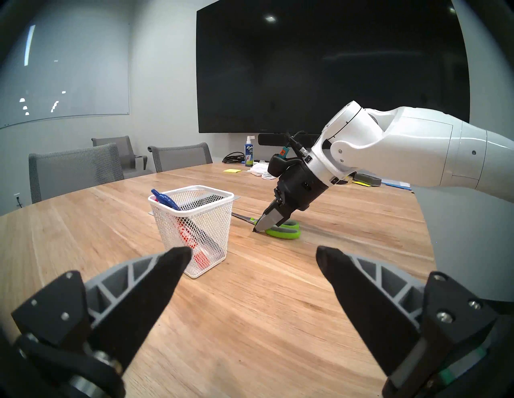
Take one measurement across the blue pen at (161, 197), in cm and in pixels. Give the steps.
Actual span ≈ 3.6 cm
Edges: (152, 193), (178, 206)
Apparent span = √((178 − 152)² + (206 − 193)²) = 29 px
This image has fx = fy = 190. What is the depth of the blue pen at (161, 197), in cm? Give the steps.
Depth = focal length × actual span / apparent span = 190 × 3.6 / 29 = 23.6 cm
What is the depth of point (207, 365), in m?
0.158
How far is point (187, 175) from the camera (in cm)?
95.9
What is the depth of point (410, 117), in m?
0.233
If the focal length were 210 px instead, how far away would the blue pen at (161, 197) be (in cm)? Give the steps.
Depth = focal length × actual span / apparent span = 210 × 3.6 / 29 = 26.1 cm
